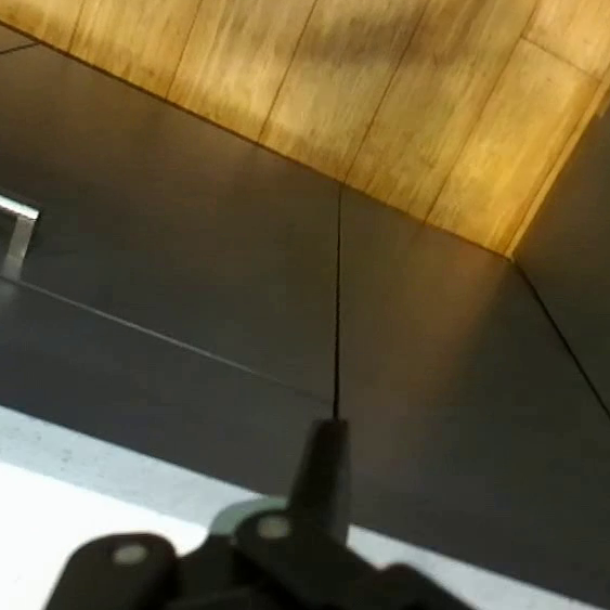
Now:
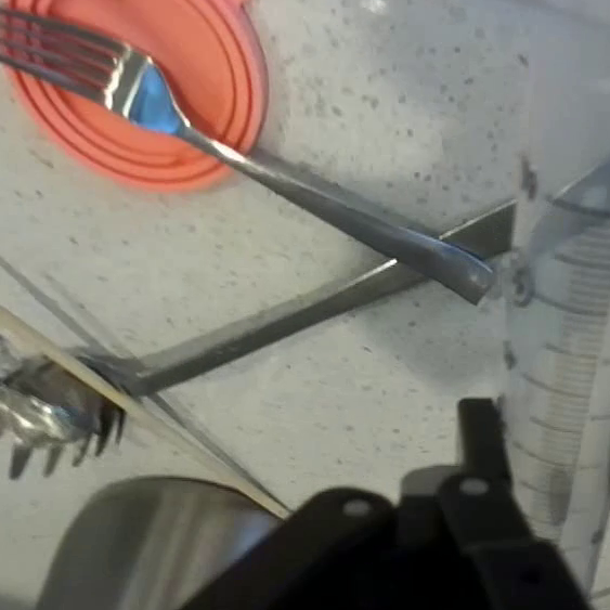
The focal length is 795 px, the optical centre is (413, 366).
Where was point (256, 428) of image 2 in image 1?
out of view
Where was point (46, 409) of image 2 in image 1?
out of view
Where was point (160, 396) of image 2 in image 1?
out of view
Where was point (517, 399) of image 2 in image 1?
out of view
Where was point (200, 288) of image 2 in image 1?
out of view
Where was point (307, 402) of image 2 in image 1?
out of view
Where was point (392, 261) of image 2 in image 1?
out of view
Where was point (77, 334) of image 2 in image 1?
out of view
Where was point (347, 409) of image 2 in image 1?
out of view
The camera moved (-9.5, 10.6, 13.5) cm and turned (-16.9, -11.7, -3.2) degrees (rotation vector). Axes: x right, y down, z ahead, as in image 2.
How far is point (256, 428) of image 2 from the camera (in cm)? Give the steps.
Match in image 1: out of view, so can't triangulate
Depth ≈ 41.5 cm
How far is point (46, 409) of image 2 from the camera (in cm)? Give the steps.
Match in image 1: out of view, so can't triangulate
Depth ≈ 38.0 cm
